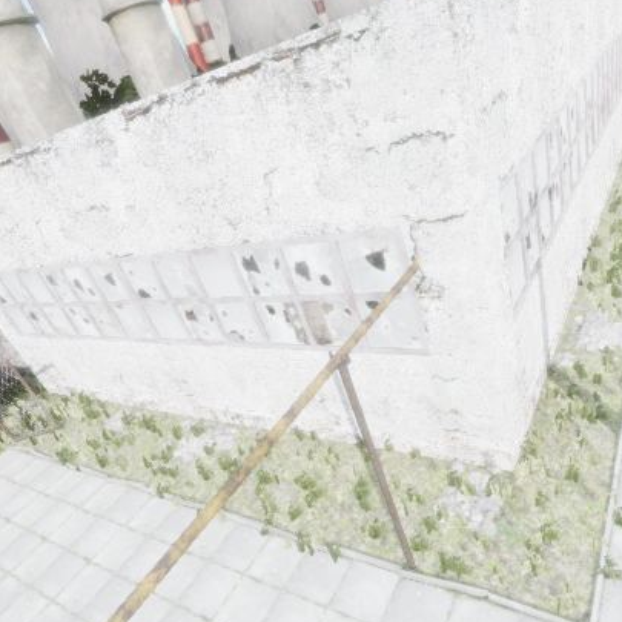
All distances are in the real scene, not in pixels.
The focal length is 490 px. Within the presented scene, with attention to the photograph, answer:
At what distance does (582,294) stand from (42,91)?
21507 mm

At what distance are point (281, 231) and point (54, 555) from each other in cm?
939

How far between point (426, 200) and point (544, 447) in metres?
5.71

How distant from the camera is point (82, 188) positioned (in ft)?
38.6

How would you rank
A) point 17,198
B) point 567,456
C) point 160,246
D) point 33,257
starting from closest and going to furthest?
point 567,456, point 160,246, point 17,198, point 33,257

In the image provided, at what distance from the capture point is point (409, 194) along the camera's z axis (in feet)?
24.7

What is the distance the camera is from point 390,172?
296 inches

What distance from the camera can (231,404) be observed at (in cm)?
1344

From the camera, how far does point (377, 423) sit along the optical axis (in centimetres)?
1061

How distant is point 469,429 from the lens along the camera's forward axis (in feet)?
30.3

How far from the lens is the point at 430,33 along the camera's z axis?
20.8 ft

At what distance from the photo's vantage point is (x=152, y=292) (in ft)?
79.5

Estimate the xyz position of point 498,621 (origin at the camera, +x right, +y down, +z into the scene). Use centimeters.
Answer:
(285, 472, 678)

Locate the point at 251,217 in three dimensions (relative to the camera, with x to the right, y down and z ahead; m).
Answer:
(-1.08, -1.67, 9.47)

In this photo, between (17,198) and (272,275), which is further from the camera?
(272,275)

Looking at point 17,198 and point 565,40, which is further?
point 17,198

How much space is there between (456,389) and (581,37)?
34.6ft

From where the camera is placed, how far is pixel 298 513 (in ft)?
32.6

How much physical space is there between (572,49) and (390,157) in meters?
8.31

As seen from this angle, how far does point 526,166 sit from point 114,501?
81.2 feet

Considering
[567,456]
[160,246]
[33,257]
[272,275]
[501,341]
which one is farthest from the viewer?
[272,275]

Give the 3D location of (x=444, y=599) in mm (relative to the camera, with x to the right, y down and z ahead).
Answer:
(2177, 4700, 7356)
